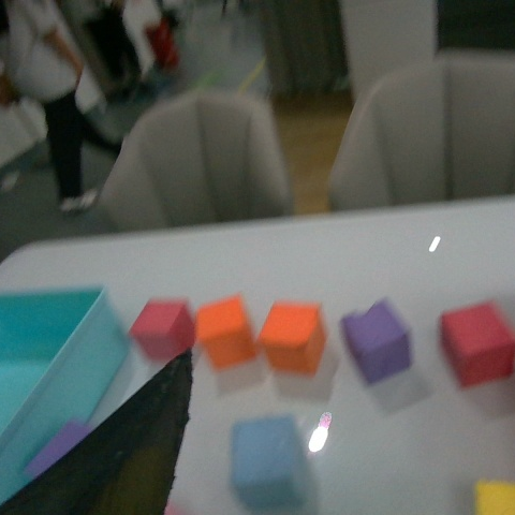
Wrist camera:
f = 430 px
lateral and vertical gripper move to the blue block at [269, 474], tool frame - 0.041 m left; 0.268 m down
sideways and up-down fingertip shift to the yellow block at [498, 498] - 0.130 m right; 0.232 m down
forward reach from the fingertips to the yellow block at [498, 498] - 0.104 m
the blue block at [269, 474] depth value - 0.362 m
